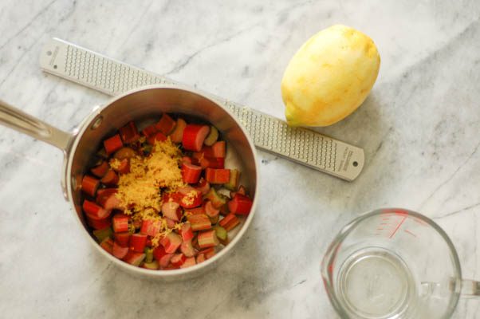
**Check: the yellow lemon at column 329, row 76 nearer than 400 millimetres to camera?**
no

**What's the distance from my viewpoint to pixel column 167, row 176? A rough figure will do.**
675 millimetres

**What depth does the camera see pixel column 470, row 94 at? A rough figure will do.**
743 millimetres

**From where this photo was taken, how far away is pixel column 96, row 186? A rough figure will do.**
675 millimetres

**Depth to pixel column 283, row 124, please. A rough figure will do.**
720 millimetres

